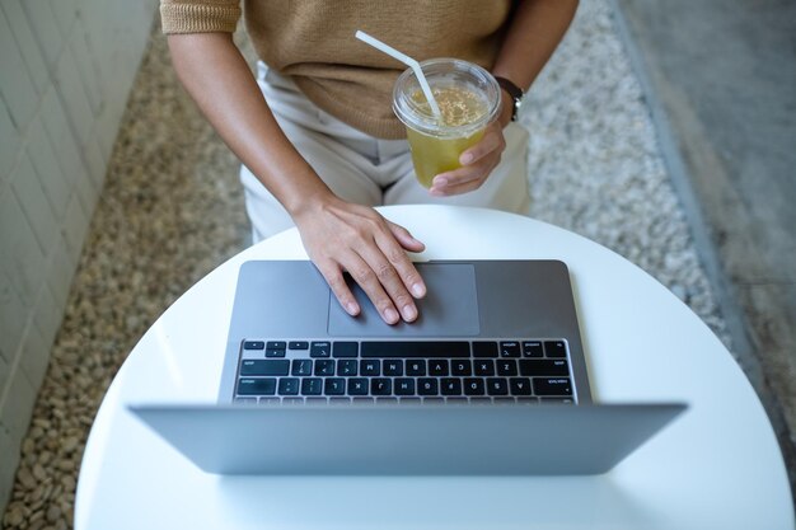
From where the picture was taken, the clear plastic cup at (457,117) is about 909 mm away.
From the look of it, the silver laptop lid at (406,439) is 694 mm from the camera.
Comparing the surface at (218,355) with the surface at (4,93), the object at greater depth is the surface at (4,93).
Of the surface at (54,214) and the surface at (740,411), the shallower in depth is the surface at (740,411).
The range from the camera to the laptop key at (416,348) is 813 mm.
Measured from the camera, the laptop keyboard at (404,373) is 798 mm away.
The direct distance between the laptop keyboard at (404,373) and the silver laptop lid at (406,439) works out to 109 mm.
The straight-line distance between the laptop key at (416,348) and the clear plastic cup at (457,117) is 210 mm.
